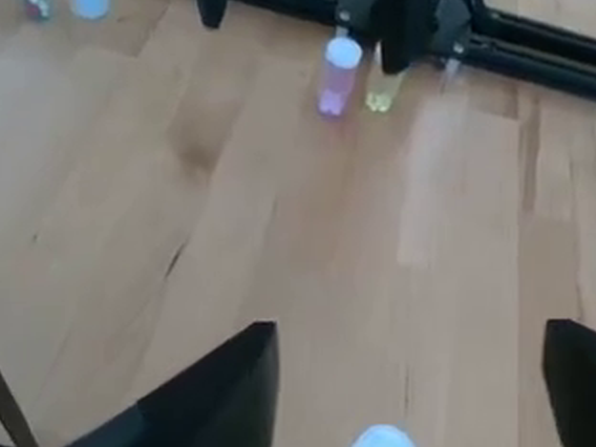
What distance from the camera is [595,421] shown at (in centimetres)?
8.6

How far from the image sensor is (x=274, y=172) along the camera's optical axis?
475mm

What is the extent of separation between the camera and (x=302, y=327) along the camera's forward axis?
15.72 inches

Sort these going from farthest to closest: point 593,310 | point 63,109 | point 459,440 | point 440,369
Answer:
point 63,109
point 593,310
point 440,369
point 459,440

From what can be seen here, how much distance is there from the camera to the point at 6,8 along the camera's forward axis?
0.543 m

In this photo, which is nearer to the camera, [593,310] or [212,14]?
[212,14]

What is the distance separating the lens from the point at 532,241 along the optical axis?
46.5 cm

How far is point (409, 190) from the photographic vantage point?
18.96 inches

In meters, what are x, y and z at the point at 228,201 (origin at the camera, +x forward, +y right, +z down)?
(0.453, -0.049, -0.016)

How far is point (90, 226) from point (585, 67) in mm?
485

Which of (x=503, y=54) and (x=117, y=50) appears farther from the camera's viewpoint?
(x=503, y=54)

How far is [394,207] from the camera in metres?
0.469

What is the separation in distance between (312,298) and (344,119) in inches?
6.95

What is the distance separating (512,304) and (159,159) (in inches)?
11.04

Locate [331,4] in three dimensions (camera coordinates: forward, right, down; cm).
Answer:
(57.7, 3.3, -20.4)

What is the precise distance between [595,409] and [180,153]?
16.43 inches

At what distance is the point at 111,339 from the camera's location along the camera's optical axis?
1.247 feet

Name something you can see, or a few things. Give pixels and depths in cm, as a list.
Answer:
- pink bottle (333, 79): 48.8 cm
